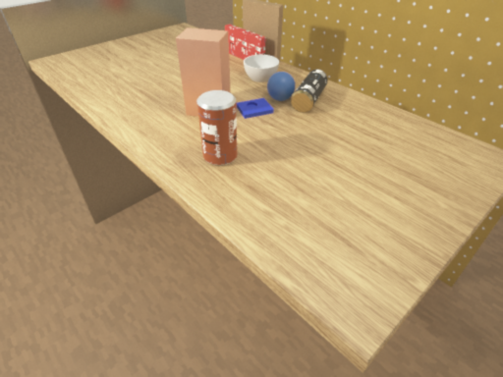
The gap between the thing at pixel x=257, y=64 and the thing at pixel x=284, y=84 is 2.0 inches.
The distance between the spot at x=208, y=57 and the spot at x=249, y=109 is 5.9 inches.
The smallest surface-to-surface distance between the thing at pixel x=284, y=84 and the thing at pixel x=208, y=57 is 3.5 inches.
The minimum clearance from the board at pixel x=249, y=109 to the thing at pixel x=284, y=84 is 0.6 inches.
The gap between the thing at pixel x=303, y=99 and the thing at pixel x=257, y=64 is 3.3 inches.
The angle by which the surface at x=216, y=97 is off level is 0 deg.
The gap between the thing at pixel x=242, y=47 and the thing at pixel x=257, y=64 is 0.9 inches.
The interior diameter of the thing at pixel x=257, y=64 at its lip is 3.5 inches.
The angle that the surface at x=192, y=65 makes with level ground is 90 deg.
